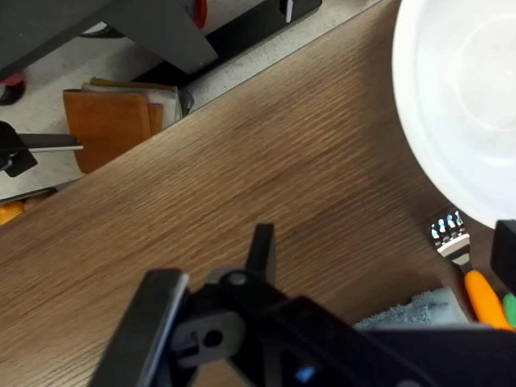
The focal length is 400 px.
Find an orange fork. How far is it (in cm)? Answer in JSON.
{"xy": [478, 289], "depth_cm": 31.1}
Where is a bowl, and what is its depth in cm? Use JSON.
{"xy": [513, 74], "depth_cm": 29.0}
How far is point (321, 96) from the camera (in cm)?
28.6
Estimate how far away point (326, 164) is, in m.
0.295
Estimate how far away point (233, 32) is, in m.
0.861
